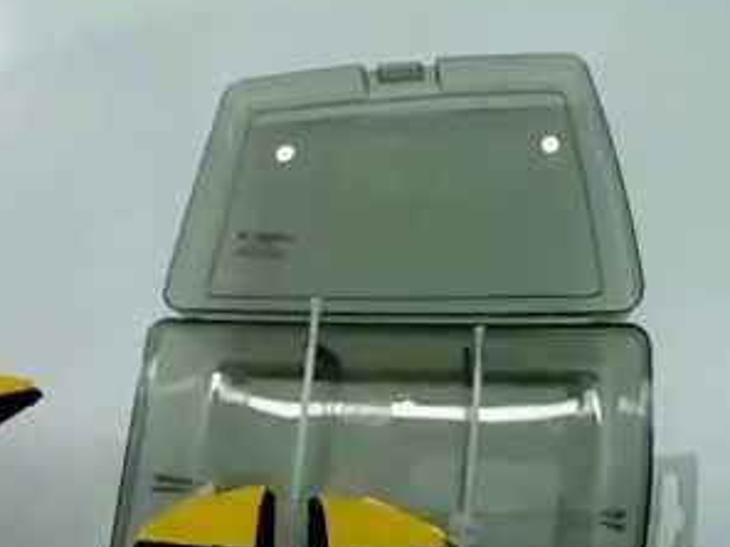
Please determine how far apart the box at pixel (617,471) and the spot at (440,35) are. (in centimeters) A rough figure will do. 22 cm
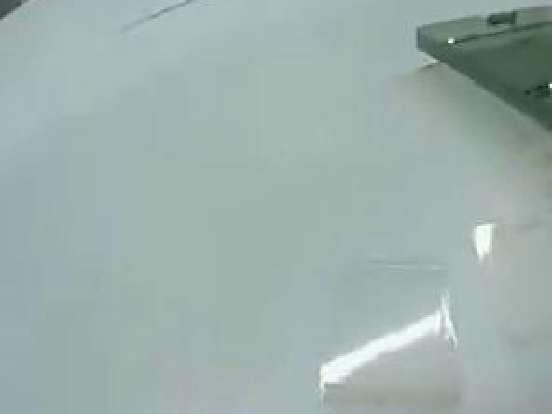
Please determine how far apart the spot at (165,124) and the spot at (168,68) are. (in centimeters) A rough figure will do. 7 cm
